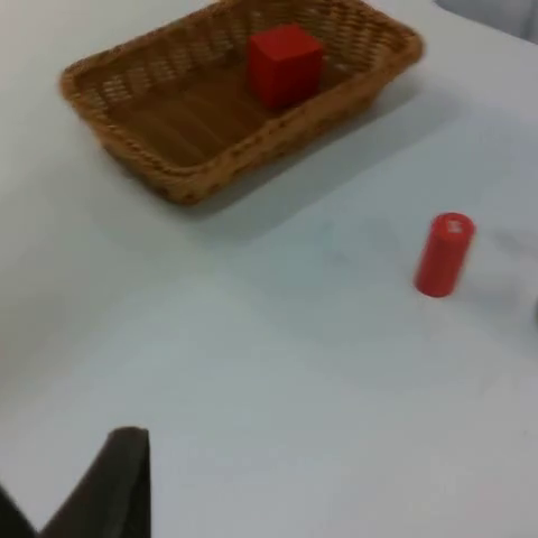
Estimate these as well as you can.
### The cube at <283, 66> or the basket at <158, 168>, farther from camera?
The cube.

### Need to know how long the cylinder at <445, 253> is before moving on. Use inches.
2.6 in.

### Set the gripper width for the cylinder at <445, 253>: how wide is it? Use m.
0.027 m.

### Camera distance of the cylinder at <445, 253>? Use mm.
462 mm.

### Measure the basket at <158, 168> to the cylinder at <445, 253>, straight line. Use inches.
8.5 in.

